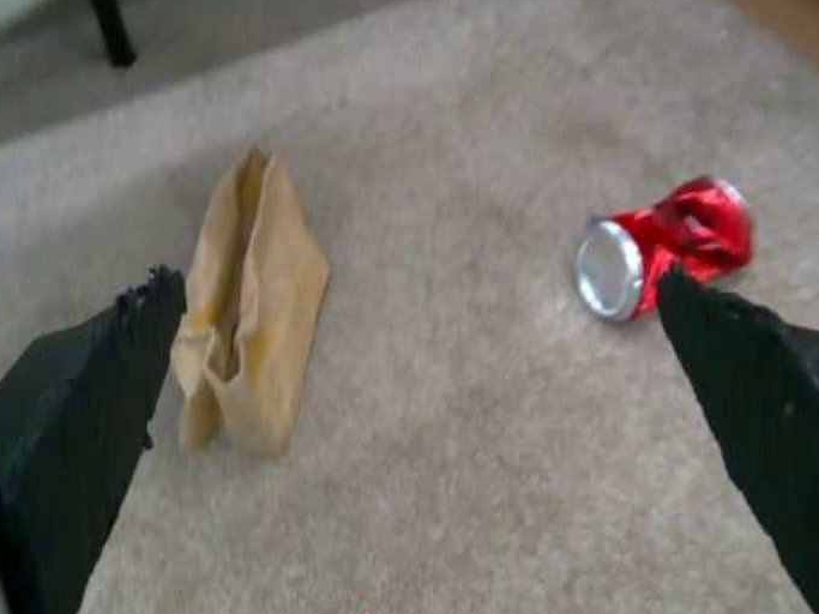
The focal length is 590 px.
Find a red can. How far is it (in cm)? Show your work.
Location: (663, 245)
Edges: (576, 284), (751, 214)
Apparent size = √((751 - 576)² + (284 - 214)²) = 188 px
Real size ≈ 12.4 cm
Depth = focal length × real size / apparent size = 590 × 12.4 / 188 = 38.9 cm
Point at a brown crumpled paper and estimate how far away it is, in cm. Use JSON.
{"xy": [250, 309], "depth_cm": 37.2}
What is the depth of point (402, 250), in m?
0.46
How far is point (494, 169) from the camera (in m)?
0.50
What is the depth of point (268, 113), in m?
0.56
